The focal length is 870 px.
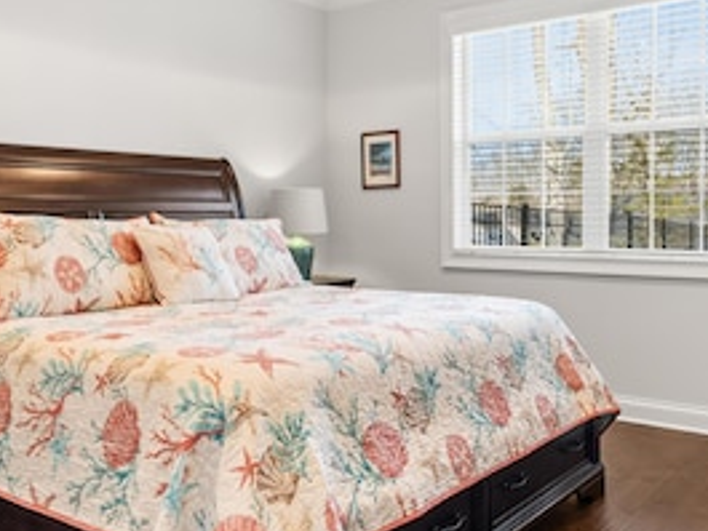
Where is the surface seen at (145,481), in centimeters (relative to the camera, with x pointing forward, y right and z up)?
(203, -48, -49)

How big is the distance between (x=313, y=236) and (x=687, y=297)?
2141mm

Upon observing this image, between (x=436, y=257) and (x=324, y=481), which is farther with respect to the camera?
(x=436, y=257)

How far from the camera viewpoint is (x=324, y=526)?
1.91 metres

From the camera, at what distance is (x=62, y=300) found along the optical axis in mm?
3120

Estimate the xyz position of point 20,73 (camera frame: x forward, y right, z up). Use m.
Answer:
(3.85, -1.49, 0.86)

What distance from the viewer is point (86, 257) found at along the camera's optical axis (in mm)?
3272

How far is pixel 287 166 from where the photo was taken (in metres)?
5.28

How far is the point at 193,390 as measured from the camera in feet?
6.54

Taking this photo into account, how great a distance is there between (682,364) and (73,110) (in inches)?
124

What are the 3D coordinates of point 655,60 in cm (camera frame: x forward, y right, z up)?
(424, 150, 103)

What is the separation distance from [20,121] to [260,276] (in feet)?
4.21

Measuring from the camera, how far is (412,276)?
5.19m

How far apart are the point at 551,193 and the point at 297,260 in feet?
4.66

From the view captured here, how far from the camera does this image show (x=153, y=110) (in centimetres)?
445

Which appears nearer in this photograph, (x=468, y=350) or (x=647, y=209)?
(x=468, y=350)

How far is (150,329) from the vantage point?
8.63ft

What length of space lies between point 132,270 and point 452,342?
1.43 metres

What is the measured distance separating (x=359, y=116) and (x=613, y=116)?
1.63 meters

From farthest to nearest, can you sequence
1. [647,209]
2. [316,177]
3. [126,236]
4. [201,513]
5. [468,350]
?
[316,177]
[647,209]
[126,236]
[468,350]
[201,513]

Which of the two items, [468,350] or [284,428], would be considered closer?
[284,428]

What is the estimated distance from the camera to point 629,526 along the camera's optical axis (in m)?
3.03

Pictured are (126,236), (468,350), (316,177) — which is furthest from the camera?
(316,177)
